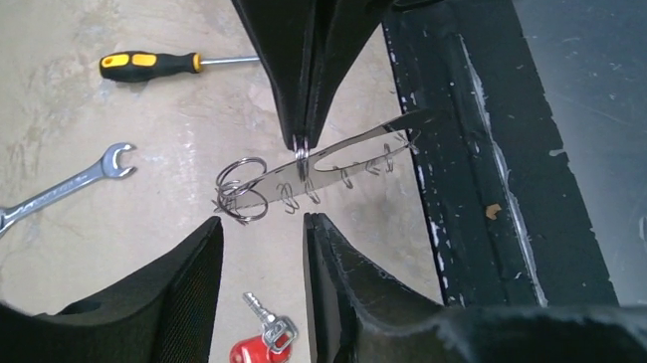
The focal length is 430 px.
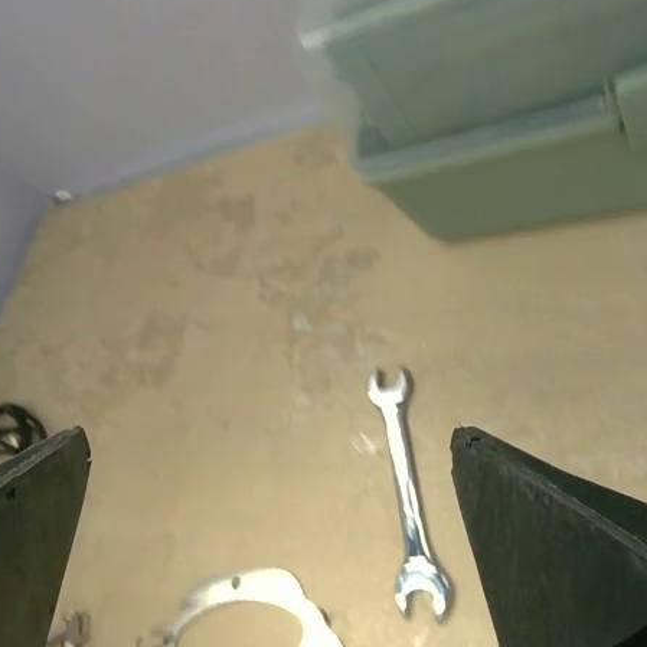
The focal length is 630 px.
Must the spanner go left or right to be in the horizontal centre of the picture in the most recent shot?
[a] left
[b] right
[a]
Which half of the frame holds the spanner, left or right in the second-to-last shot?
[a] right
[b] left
[b]
